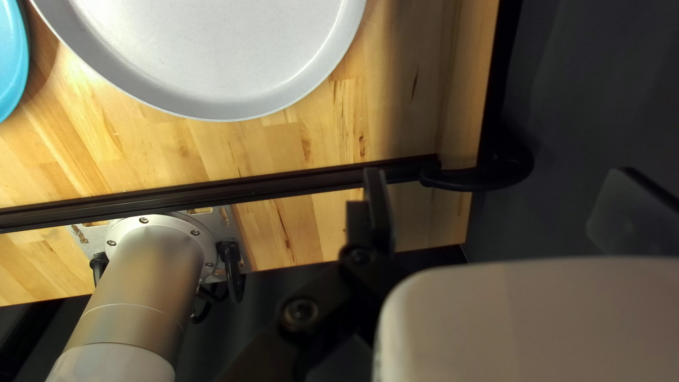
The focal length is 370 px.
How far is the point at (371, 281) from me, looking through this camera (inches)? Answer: ~3.7 inches
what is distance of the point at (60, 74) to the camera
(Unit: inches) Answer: ~12.9 inches
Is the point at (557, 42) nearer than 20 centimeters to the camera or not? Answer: no
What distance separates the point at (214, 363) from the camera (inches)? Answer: ~23.1 inches
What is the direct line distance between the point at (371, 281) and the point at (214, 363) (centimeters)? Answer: ~58.5 centimeters
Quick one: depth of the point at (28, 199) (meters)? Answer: ~0.403 meters
